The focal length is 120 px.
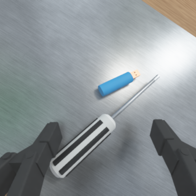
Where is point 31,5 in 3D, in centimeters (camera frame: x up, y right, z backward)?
(11.4, -8.2, -15.0)

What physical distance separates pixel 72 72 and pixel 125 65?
68mm

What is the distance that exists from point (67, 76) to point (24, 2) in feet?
0.359

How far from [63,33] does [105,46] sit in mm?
55

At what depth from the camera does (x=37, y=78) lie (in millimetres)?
131

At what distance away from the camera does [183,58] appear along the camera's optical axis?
0.553 ft

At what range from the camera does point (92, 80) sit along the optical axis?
0.140m

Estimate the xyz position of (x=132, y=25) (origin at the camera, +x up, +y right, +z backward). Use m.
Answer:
(0.102, 0.049, -0.168)

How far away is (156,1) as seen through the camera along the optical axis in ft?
0.615

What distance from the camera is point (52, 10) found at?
6.03 inches

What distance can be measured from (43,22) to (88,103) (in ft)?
0.375

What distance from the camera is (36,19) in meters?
0.147

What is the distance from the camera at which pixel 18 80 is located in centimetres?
12.7

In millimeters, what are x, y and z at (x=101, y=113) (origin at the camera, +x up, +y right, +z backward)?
(-17, 4, -132)

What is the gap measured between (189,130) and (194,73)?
3.25 inches

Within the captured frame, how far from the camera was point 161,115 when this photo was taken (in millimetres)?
143

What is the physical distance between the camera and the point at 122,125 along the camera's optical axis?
0.133 m
